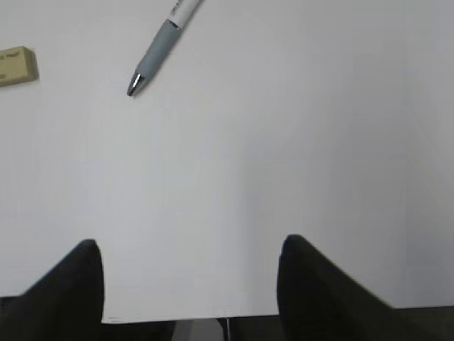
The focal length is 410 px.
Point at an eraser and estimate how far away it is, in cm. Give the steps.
Pixel: (8, 66)
Edges: (5, 50), (11, 84)
Size in the image = √((11 - 5)² + (84 - 50)²) = 35 px
Physical size ≈ 2.2 cm
Distance from the camera = focal length × physical size / size in the image = 410 × 2.2 / 35 = 25.8 cm
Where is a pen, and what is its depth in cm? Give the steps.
Pixel: (171, 31)
Edges: (153, 41), (170, 51)
Size in the image = √((170 - 153)² + (51 - 41)²) = 20 px
Physical size ≈ 1.3 cm
Distance from the camera = focal length × physical size / size in the image = 410 × 1.3 / 20 = 26.6 cm
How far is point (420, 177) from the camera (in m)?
0.262
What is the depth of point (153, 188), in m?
0.277
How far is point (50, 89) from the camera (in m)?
0.278
